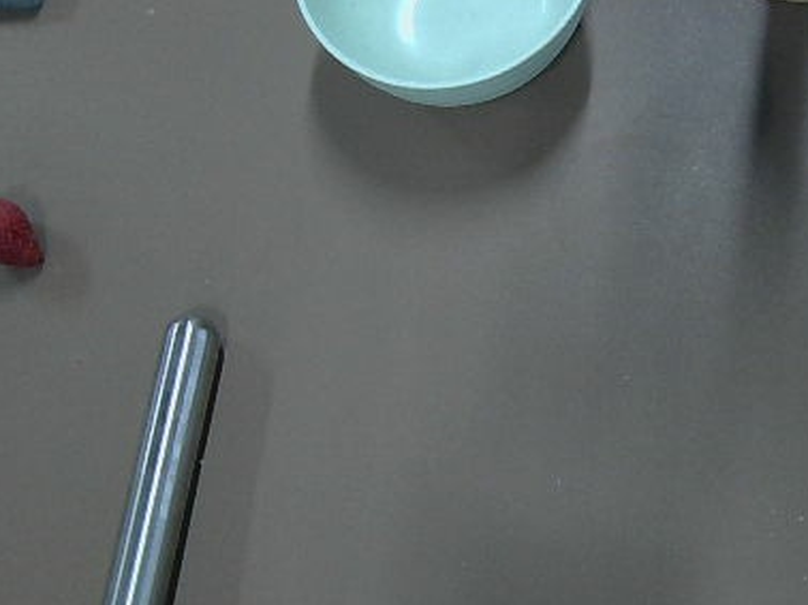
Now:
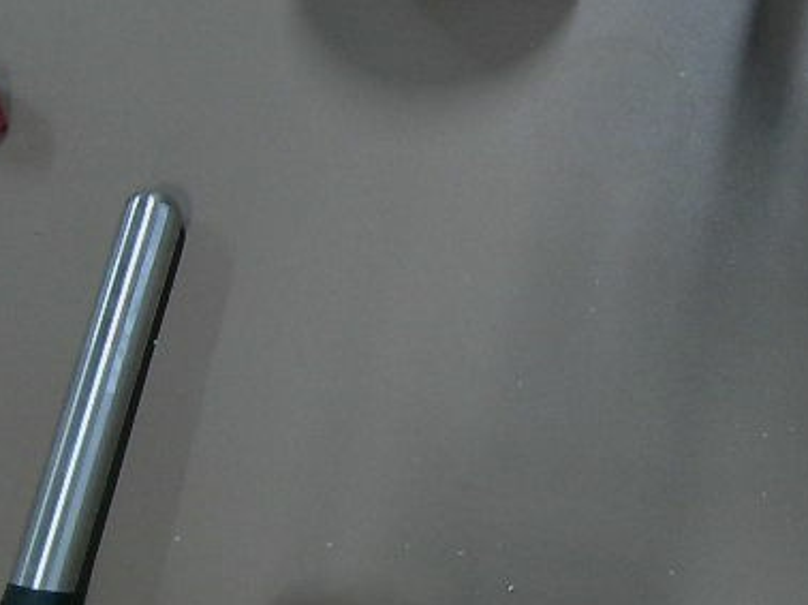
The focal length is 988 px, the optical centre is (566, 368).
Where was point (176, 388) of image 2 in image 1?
[225, 506]
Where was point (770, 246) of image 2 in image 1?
[792, 333]
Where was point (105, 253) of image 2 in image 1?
[149, 380]
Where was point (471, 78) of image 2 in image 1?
[490, 184]
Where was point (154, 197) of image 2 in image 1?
[193, 323]
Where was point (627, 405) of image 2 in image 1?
[664, 497]
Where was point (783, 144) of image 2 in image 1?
[797, 231]
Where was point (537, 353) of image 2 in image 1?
[573, 451]
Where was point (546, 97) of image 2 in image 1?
[563, 199]
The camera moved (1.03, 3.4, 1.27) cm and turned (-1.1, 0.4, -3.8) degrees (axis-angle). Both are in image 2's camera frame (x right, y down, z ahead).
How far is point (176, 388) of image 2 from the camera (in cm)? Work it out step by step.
In image 1: (225, 506)
Lens distortion: small
Corrected for the turn = (225, 506) rotated by (1.1, -0.4, 3.8) degrees = (210, 464)
Disparity in y = 464 − 388 = 76 px
Pixels from centre = 464 − 368 = 96 px
Depth = (focal length × move down − pixels from centre × move ahead) / disparity = (988 × 3.4 − 96 × 1.27) / 76 = (3359.2 − 121.92) / 76 = 3237.28 / 76 = 42.6 cm
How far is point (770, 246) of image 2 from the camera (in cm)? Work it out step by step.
In image 1: (792, 333)
Lens distortion: small
Corrected for the turn = (792, 333) rotated by (1.1, -0.4, 3.8) degrees = (787, 329)
Disparity in y = 329 − 246 = 83 px
Pixels from centre = 329 − 368 = -39 px
Depth = (focal length × move down − pixels from centre × move ahead) / disparity = (988 × 3.4 − (-39) × 1.27) / 83 = (3359.2 − (-49.53)) / 83 = 3408.73 / 83 = 41.1 cm
